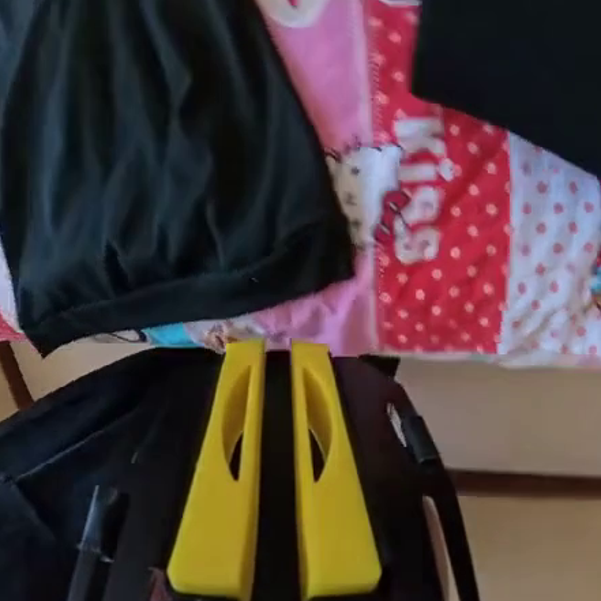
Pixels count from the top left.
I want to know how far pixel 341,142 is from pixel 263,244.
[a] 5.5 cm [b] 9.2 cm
b
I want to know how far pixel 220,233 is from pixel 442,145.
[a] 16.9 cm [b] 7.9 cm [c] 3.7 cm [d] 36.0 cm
a
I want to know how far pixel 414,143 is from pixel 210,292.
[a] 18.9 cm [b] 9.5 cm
a
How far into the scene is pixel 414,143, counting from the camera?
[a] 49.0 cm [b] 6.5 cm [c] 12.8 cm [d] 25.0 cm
d
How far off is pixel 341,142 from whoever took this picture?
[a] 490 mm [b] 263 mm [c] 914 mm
b
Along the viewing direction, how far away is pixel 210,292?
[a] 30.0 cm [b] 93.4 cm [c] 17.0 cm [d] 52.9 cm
a
